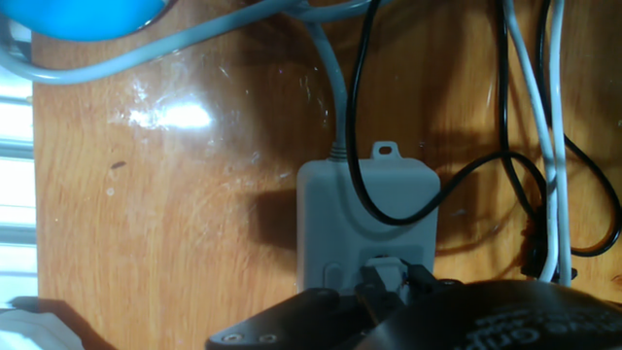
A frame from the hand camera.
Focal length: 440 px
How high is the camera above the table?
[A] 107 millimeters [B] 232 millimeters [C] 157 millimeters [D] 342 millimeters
B
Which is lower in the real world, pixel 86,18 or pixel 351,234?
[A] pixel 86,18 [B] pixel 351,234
A
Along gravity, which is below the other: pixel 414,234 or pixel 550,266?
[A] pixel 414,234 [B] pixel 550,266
B
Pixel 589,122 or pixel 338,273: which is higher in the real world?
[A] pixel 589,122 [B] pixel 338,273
B
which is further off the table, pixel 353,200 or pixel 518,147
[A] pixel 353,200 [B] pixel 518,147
A
